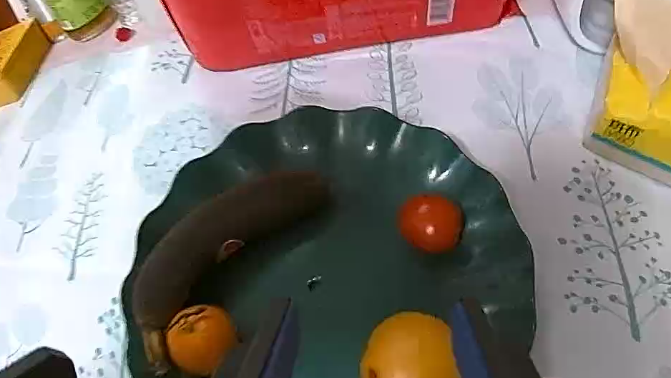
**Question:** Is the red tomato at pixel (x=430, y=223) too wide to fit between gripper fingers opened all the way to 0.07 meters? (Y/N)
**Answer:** N

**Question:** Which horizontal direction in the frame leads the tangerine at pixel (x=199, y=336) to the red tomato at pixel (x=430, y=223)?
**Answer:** right

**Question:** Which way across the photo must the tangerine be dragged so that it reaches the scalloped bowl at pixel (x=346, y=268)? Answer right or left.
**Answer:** right

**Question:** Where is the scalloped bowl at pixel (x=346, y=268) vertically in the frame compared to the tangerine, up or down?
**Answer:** up

